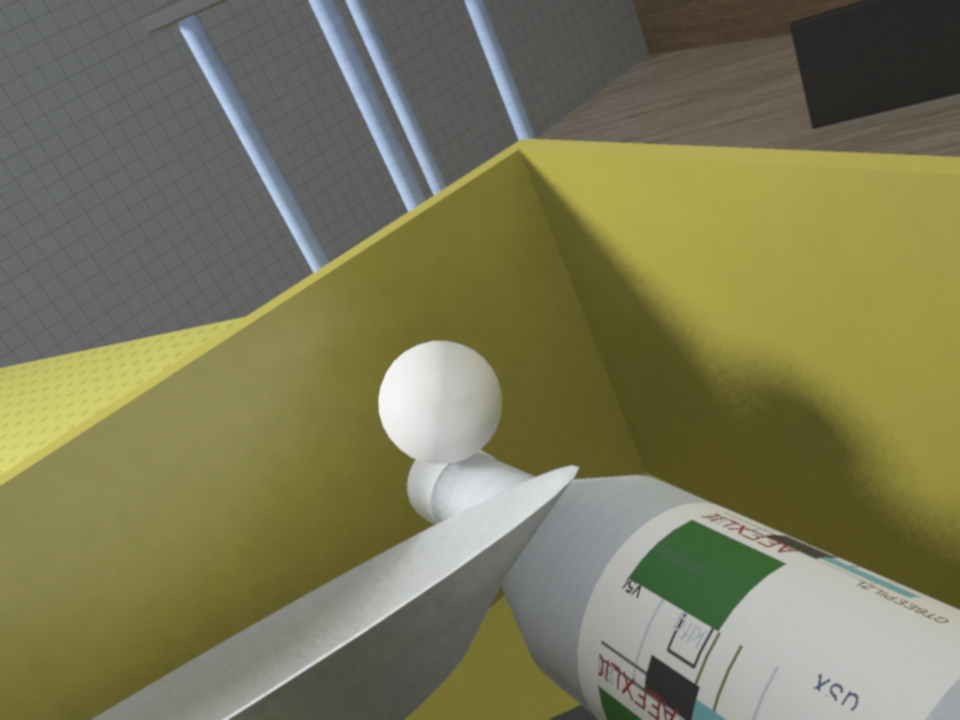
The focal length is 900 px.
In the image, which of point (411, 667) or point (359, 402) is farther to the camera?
point (359, 402)

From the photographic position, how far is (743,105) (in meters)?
2.98

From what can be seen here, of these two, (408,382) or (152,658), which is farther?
(152,658)

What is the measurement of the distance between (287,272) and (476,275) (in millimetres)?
2696

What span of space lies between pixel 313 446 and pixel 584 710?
13.5cm

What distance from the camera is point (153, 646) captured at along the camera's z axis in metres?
0.31

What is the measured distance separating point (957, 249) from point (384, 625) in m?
0.17

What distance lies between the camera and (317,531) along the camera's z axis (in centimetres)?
33.3

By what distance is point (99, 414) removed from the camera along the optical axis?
28.6 centimetres

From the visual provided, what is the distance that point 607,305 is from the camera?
359 mm

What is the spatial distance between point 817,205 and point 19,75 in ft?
8.52

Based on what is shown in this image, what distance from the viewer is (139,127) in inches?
101.81

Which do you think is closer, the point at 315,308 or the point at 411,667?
the point at 411,667

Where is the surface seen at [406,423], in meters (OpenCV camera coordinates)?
(-0.022, 0.019, 0.274)

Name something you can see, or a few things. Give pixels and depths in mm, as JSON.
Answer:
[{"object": "bottle", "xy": [705, 609], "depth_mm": 180}]

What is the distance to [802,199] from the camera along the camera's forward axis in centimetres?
24.4

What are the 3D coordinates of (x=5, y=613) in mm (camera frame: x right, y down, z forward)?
(-147, 79, 279)

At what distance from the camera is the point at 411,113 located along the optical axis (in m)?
0.57
